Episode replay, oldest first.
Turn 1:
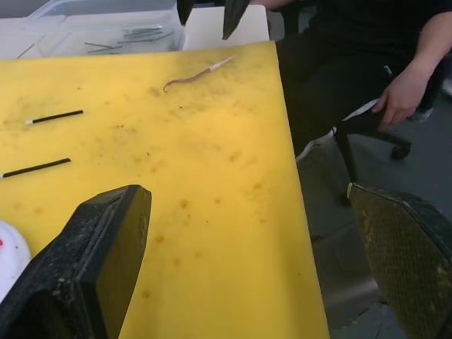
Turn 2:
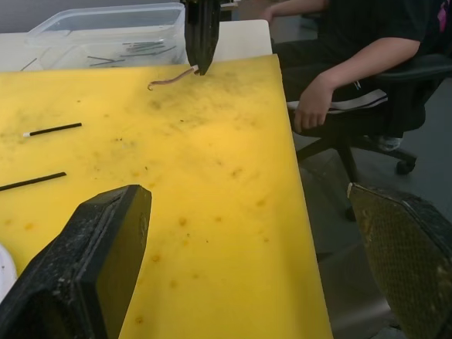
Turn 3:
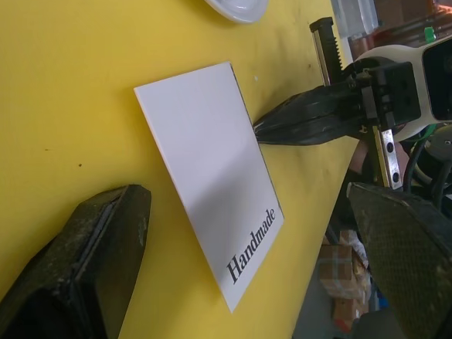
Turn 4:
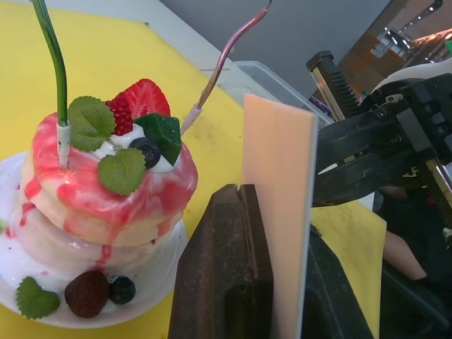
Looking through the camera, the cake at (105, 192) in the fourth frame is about 4 inches away.
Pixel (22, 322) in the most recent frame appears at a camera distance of 5 inches.
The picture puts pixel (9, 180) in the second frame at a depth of 10 inches.
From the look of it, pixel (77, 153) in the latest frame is 5 inches from the camera.
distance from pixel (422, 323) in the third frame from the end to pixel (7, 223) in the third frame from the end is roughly 10 inches
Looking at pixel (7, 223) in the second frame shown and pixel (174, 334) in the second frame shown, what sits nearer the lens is pixel (174, 334) in the second frame shown.
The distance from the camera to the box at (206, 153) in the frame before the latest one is 4 inches.
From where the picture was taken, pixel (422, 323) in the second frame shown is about 3 inches away.
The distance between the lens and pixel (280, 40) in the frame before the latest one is 8 inches.
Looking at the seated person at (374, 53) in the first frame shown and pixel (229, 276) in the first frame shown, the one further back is the seated person at (374, 53) in the first frame shown.
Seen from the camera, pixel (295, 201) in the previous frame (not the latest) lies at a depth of 8 inches.
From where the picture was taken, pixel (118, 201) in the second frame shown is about 3 inches away.
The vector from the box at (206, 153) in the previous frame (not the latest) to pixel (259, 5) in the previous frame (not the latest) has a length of 4 inches.
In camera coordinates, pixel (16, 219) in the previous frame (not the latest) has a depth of 3 inches.
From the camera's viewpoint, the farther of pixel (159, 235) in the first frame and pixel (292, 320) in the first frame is pixel (159, 235) in the first frame.
